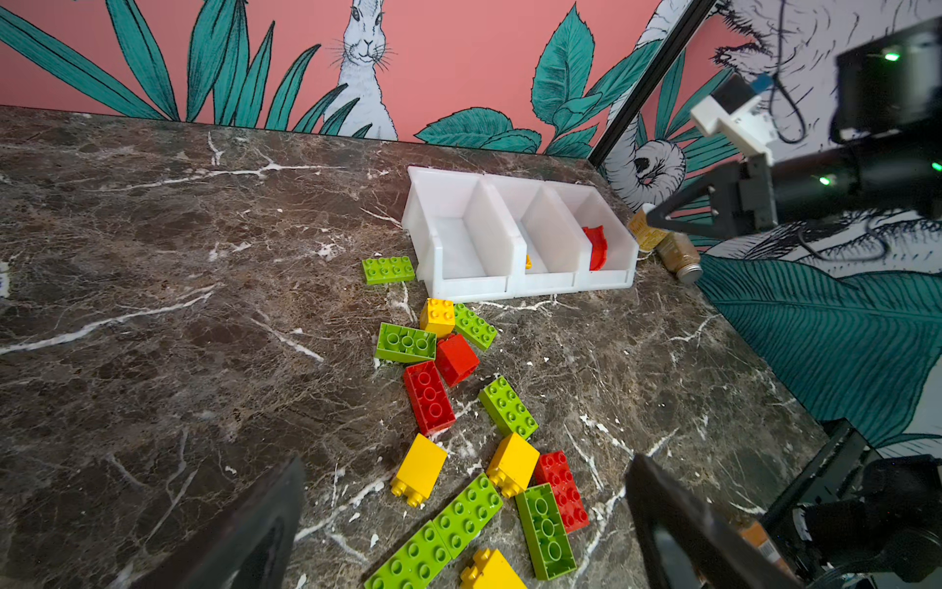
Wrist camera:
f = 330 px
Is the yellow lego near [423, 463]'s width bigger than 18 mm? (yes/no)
yes
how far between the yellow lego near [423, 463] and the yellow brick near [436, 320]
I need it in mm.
137
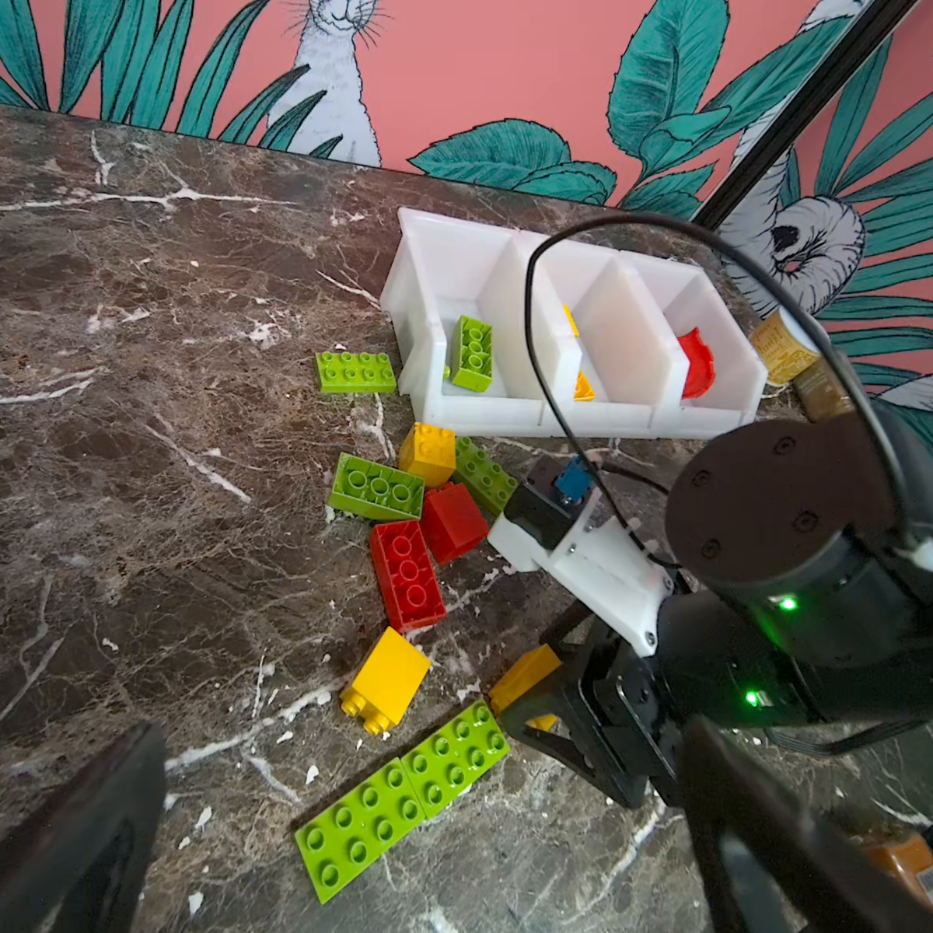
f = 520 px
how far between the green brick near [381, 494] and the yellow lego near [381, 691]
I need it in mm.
129
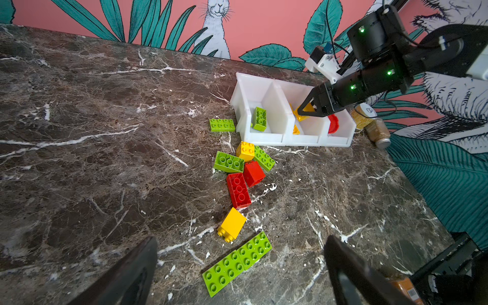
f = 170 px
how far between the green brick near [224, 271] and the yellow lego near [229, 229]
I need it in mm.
59
